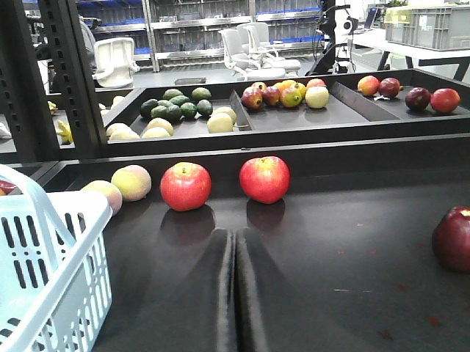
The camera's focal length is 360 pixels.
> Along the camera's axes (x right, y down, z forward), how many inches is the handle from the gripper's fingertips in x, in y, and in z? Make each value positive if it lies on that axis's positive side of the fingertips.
(-6.3, 0.2, 7.4)
